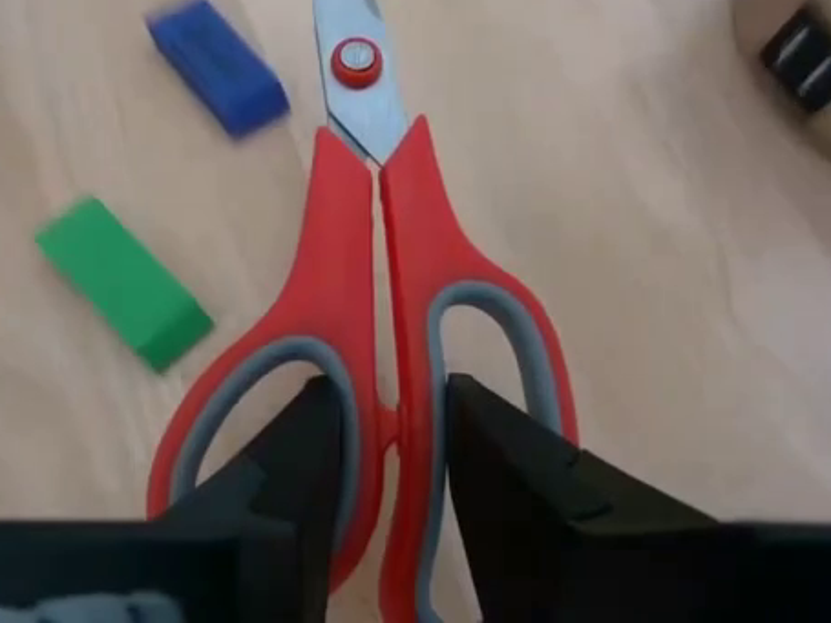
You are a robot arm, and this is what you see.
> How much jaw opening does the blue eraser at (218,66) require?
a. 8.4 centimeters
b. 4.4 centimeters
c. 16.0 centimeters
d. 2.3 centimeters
d.
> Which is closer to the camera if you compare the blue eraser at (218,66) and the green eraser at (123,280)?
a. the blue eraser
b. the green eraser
b.
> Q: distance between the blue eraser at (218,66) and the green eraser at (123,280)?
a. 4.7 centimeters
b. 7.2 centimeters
b.
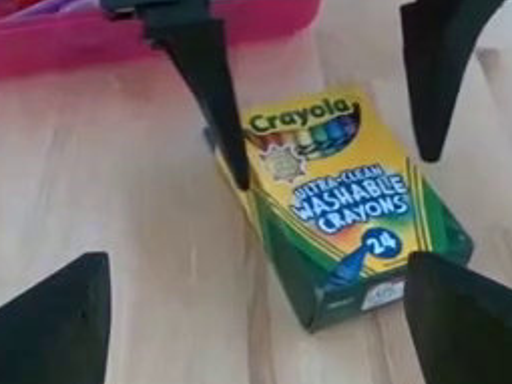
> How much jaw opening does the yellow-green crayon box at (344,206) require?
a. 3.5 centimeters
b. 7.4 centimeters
b.
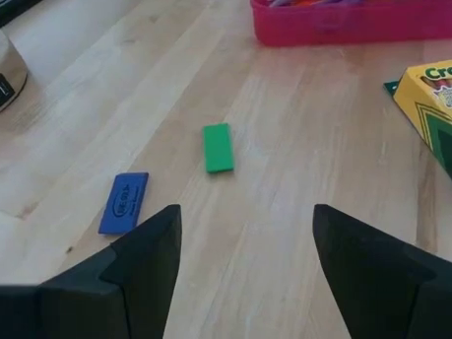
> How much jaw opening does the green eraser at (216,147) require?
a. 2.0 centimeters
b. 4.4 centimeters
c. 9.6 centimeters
a.
